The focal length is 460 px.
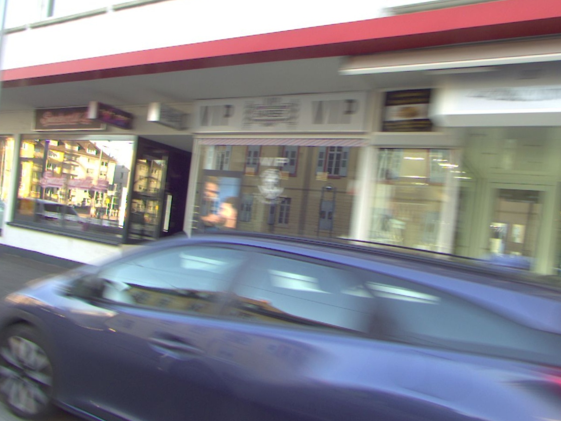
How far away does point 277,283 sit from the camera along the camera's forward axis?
271cm

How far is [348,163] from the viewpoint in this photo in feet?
42.5

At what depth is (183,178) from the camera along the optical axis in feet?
47.7

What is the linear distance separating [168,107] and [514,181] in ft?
19.3

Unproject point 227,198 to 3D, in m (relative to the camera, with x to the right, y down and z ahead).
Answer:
(-0.88, -0.18, 7.62)

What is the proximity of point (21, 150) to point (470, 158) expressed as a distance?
1005 cm

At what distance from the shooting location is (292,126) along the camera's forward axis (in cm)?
692

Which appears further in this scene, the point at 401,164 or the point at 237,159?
the point at 237,159

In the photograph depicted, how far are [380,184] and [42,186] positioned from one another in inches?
310

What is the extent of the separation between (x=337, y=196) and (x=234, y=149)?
680 cm

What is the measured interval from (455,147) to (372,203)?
1268 millimetres

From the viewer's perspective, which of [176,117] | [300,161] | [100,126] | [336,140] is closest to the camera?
[336,140]

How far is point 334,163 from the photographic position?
13.3 meters

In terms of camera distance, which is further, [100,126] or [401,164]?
[100,126]

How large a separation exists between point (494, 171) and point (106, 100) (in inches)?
281

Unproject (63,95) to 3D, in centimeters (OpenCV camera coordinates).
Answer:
(-419, -213, 893)

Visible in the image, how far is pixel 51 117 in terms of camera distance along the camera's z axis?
401 inches

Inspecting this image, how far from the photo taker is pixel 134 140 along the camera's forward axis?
8.99 m

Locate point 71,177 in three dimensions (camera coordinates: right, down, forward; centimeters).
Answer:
(-458, -69, 1006)

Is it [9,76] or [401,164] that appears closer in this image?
[401,164]

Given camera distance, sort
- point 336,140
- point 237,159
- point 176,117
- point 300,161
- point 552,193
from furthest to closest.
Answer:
point 300,161 → point 237,159 → point 176,117 → point 552,193 → point 336,140

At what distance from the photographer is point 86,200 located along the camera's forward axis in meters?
11.6

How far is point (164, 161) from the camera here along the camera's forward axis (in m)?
11.8
